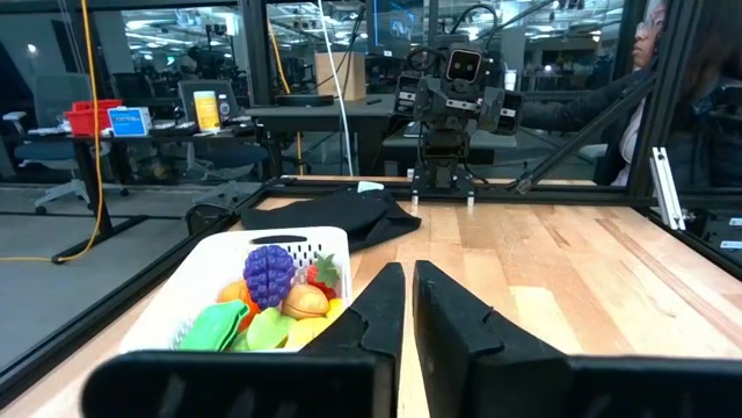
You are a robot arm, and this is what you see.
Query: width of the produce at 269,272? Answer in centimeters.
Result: 4.7
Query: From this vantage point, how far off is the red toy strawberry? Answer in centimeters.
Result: 39.0
